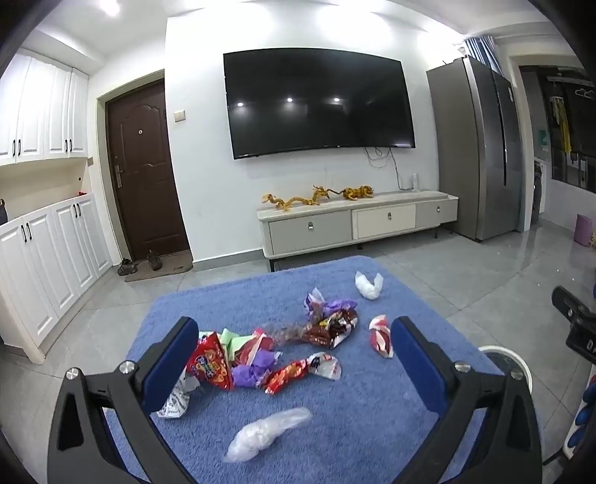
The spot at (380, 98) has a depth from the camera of 1.50 m.
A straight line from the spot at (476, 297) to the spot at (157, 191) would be 2.76 m long.
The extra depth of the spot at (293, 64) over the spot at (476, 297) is 0.30 m.
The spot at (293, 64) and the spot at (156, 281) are 2.04 m apart.
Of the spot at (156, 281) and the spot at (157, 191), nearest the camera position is the spot at (156, 281).
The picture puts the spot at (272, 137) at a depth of 1.47 m.
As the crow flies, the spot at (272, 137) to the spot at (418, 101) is 1.51 m.
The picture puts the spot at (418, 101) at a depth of 1.62 m.
